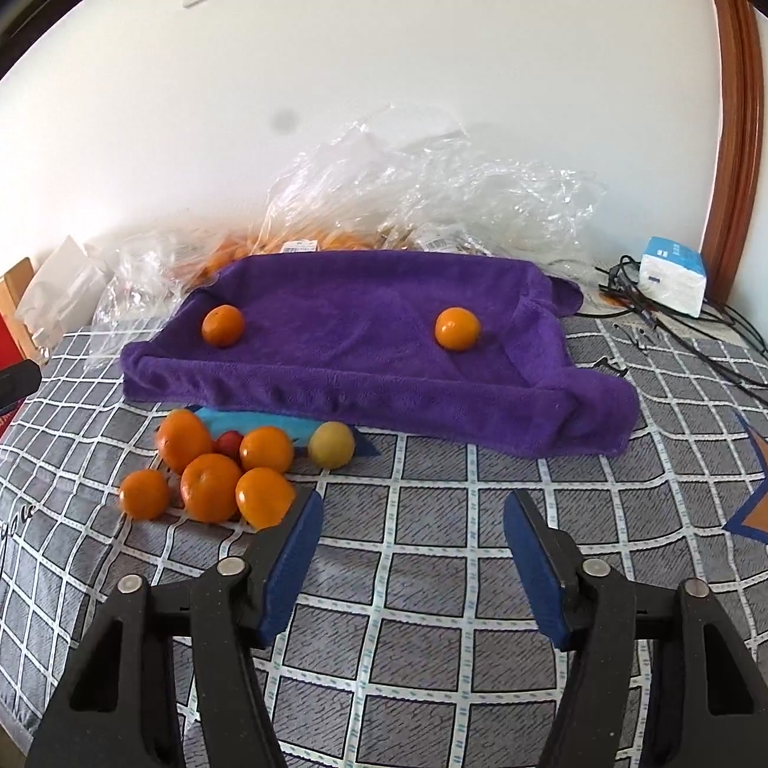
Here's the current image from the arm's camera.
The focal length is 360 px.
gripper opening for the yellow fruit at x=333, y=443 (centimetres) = 2.8
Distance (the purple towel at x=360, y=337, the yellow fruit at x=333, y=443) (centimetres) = 12.3
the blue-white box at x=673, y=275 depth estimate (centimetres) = 33.1
